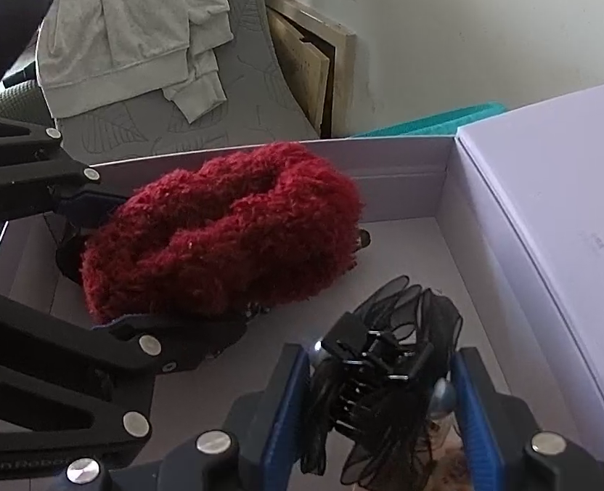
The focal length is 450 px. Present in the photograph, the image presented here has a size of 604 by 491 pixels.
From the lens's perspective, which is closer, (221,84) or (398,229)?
(398,229)

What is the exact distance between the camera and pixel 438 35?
524 millimetres

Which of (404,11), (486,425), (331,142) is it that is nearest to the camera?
(486,425)

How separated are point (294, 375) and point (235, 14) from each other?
75.6cm

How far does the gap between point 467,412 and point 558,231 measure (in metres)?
0.101

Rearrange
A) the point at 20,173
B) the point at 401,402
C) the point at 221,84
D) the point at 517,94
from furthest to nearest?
1. the point at 221,84
2. the point at 517,94
3. the point at 20,173
4. the point at 401,402

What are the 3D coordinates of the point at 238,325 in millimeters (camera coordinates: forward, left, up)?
(161, 24, -29)

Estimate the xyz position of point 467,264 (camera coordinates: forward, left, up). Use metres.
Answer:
(0.211, -0.082, -0.009)

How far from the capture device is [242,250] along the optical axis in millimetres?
143

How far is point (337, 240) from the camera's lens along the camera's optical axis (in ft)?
0.515

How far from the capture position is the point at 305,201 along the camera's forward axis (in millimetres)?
151

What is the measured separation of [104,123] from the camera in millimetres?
685

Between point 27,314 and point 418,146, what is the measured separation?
187 millimetres

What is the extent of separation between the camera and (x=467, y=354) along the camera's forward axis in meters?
0.108

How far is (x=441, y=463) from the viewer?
107mm

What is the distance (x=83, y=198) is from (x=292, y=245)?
0.083m

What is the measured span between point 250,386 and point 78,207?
0.101m

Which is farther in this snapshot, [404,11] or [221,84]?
[221,84]

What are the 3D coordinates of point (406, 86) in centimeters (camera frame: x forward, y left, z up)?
(62.6, -15.2, 23.9)

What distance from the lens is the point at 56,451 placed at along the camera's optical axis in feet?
0.276

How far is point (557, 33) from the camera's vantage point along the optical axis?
36.3cm

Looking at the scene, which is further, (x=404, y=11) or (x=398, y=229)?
(x=404, y=11)

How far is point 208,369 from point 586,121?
0.711ft
